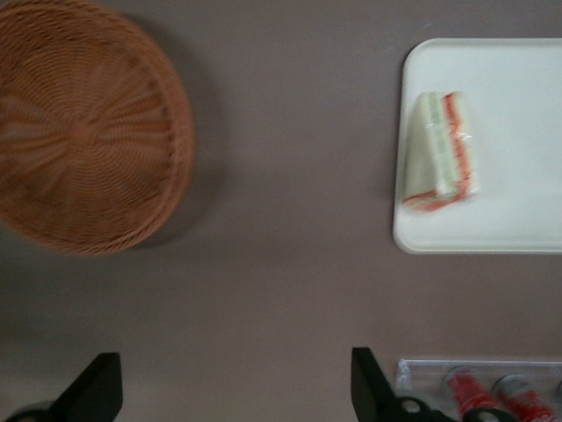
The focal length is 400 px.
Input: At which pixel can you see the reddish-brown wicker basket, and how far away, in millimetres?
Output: (74,122), 508 millimetres
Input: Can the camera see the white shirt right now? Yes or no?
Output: no
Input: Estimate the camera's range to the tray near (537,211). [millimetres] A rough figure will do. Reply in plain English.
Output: About 504 millimetres from the camera.
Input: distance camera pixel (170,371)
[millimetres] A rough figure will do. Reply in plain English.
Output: Pixel (170,371) sits about 599 millimetres away.
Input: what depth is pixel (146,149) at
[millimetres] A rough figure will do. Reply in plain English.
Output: I'd estimate 508 millimetres.
